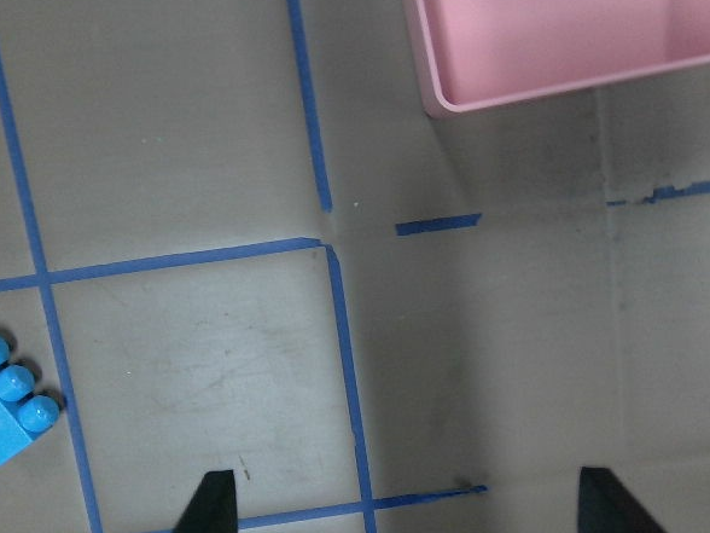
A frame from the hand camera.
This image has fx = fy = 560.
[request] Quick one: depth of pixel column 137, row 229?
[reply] Approximately 46.9 cm.
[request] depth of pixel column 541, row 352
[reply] Approximately 49.2 cm.
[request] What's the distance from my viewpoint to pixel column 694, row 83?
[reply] Approximately 46.7 cm.
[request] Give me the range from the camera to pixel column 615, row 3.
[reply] Approximately 45.5 cm.
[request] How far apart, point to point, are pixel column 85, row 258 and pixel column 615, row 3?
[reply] Approximately 48.4 cm.
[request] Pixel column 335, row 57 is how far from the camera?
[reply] Approximately 45.6 cm.
